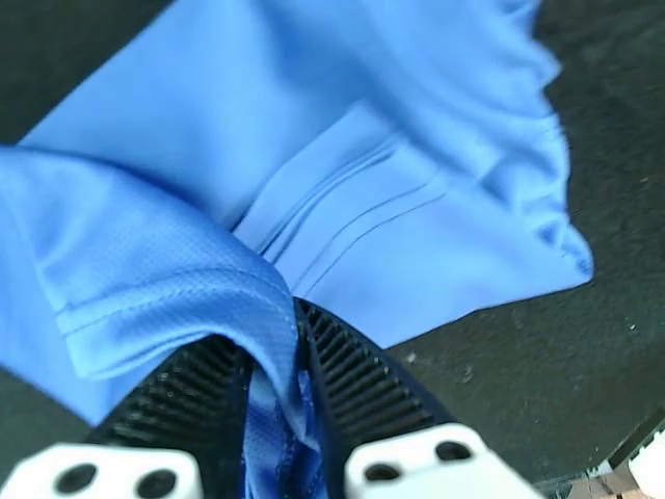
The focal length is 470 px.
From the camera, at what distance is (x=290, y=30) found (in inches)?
4.62

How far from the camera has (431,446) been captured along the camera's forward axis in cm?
7.7

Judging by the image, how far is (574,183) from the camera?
0.471 ft

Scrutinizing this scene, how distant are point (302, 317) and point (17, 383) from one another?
141mm

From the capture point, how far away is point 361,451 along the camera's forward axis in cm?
7.6

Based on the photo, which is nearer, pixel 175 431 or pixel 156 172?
pixel 175 431

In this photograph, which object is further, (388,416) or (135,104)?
(135,104)

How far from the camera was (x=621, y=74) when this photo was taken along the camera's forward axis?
0.414 feet

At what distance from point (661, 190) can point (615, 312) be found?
0.160ft

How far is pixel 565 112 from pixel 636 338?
0.100 metres

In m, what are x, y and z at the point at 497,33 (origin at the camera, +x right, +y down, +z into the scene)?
(0.045, -0.052, 0.120)

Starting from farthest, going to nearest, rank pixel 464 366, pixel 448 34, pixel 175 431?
pixel 464 366 → pixel 448 34 → pixel 175 431

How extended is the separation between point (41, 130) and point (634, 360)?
21.8 cm

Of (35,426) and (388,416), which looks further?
(35,426)

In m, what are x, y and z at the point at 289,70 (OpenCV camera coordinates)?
(-0.008, -0.044, 0.121)

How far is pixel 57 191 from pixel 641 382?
22.1cm

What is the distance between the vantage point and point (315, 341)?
4.41 inches

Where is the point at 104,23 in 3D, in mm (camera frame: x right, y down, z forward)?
(-53, -54, 117)

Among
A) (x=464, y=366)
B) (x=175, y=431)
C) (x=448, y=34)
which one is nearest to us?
(x=175, y=431)

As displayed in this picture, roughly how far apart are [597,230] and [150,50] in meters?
0.143

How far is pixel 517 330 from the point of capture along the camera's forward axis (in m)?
0.176

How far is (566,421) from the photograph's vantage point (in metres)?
0.205

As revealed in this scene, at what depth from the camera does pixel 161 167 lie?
0.422 feet
